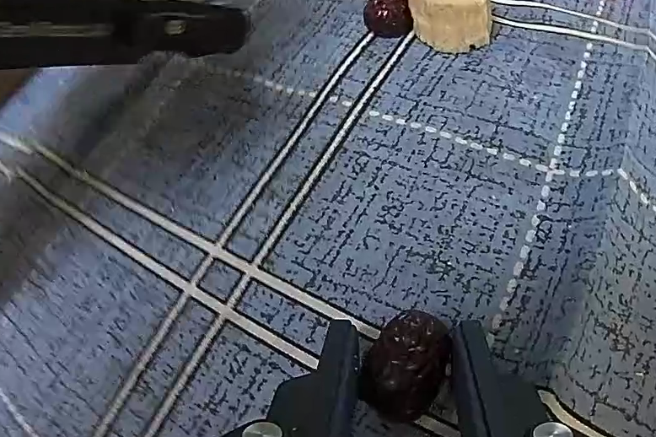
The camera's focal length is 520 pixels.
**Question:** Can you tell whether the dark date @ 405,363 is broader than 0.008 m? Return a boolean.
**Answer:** true

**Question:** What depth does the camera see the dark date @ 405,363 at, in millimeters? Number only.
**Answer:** 112

